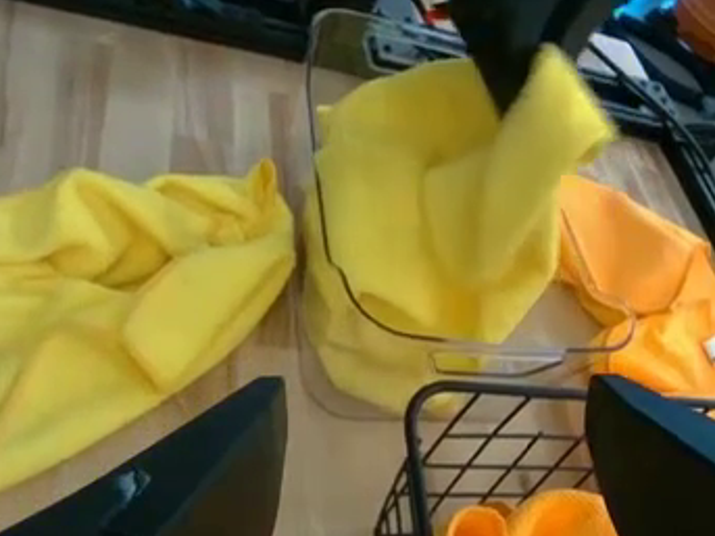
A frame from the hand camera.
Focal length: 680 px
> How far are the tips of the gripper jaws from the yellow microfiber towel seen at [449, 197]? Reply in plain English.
9.1 inches.
